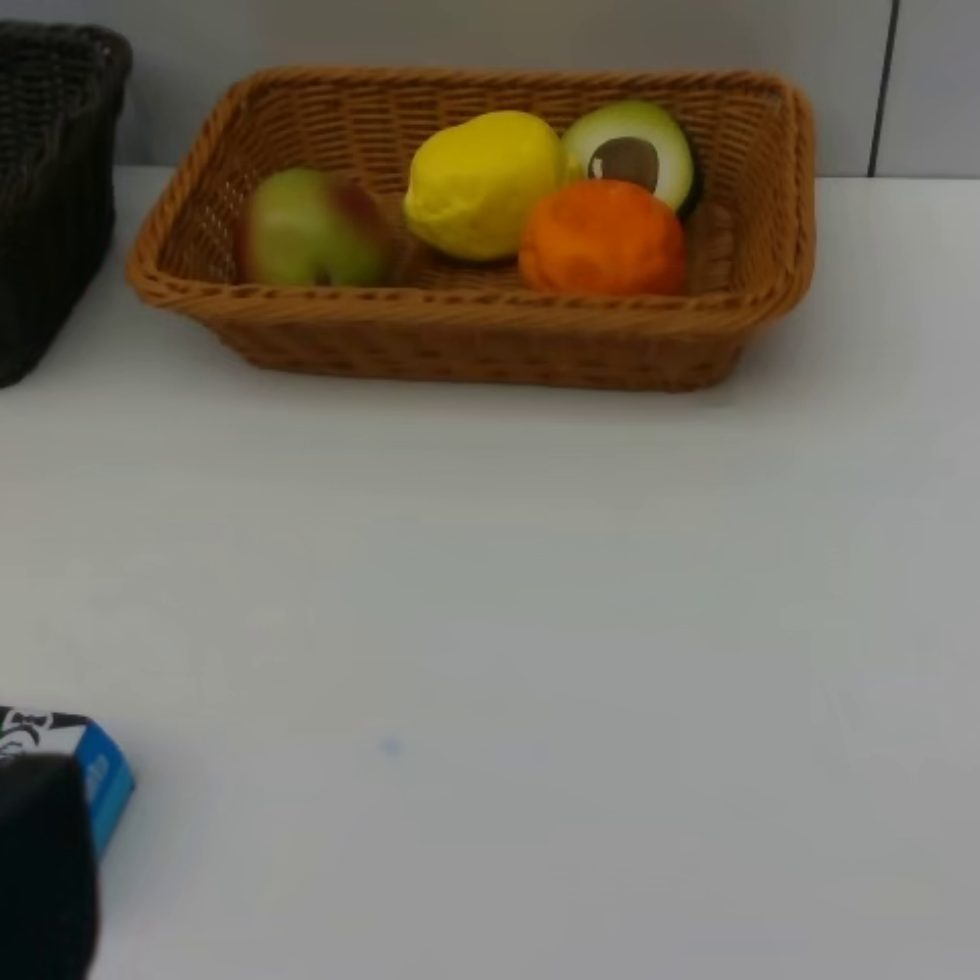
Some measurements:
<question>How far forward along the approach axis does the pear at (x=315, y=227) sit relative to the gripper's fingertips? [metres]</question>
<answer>Close to 0.434 m.</answer>
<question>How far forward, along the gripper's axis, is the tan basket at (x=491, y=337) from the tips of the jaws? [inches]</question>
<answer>About 16.2 in along the axis.</answer>
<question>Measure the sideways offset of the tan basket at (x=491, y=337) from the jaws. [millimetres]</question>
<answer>For the tan basket at (x=491, y=337): 27 mm to the left.</answer>
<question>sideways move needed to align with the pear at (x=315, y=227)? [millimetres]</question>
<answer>Should be 102 mm to the left.</answer>
